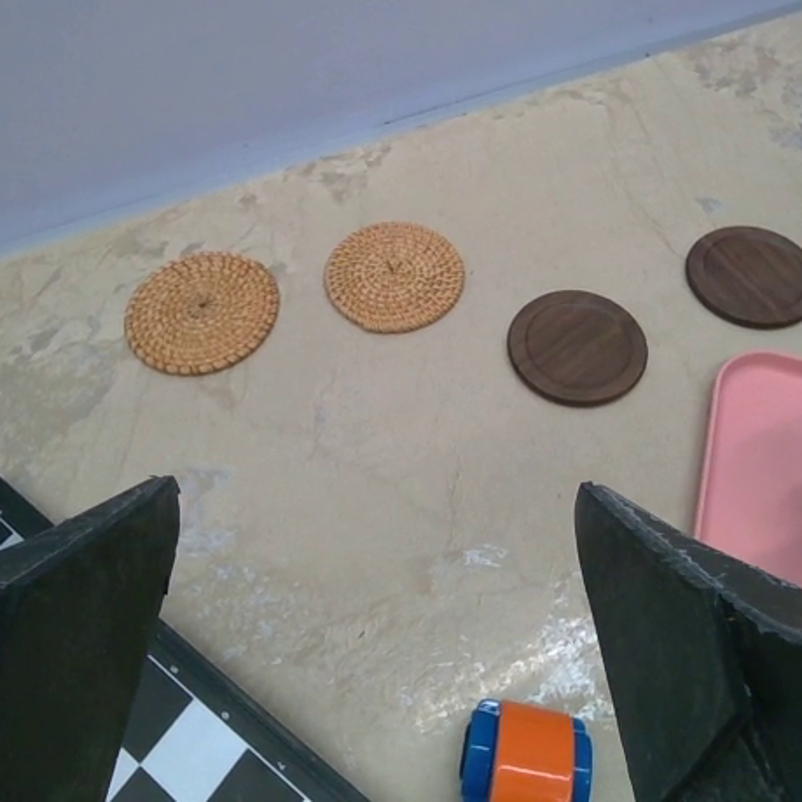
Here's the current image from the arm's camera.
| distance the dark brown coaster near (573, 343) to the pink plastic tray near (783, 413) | 134 millimeters |
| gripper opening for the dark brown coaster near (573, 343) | 89 millimeters |
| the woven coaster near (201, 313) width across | 106 millimeters |
